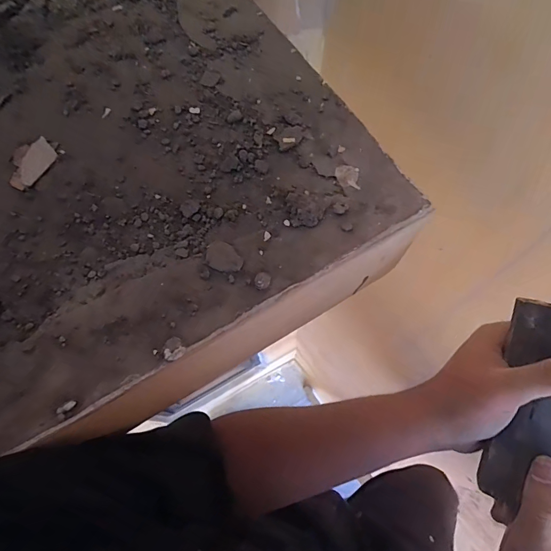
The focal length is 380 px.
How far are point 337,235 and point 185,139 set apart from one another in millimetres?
130

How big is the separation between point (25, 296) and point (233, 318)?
0.12 m

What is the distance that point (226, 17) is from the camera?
0.32 m

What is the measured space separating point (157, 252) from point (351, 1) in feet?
1.21

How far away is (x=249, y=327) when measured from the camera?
230 mm

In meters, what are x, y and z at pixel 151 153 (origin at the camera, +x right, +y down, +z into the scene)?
(-0.086, -0.085, 0.265)

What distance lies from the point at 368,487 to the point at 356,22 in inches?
31.22

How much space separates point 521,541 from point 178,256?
0.28 m

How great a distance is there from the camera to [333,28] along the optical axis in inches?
18.21

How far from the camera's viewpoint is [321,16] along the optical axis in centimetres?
45.7

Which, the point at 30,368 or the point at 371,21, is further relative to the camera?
the point at 371,21

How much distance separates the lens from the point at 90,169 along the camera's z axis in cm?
26.6

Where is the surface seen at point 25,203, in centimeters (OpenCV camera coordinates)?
(-16.2, -4.7, 24.8)

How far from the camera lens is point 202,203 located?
24.9 centimetres

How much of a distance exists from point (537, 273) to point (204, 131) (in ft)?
1.11

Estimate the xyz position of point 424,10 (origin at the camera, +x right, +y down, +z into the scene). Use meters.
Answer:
(0.133, -0.237, 0.339)

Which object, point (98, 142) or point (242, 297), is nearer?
point (242, 297)

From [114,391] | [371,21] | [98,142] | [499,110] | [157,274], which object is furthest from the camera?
[371,21]

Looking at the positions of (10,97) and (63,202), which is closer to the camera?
(63,202)

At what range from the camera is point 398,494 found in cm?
72.5

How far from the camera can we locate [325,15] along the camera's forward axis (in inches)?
17.95

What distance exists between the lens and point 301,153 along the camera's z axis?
265 mm

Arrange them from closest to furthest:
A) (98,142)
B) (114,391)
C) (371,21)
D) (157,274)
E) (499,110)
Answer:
(114,391) → (157,274) → (98,142) → (499,110) → (371,21)
